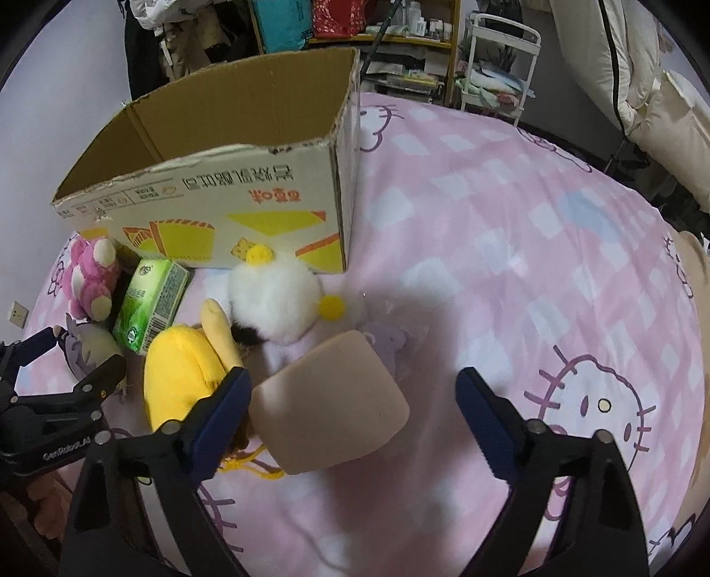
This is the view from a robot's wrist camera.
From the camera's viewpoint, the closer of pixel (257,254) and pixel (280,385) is pixel (280,385).
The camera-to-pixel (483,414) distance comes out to 8.1 cm.
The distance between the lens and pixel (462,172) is 23.3 cm.
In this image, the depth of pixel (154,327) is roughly 16.0 cm.
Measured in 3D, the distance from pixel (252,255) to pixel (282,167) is 6.9 cm.
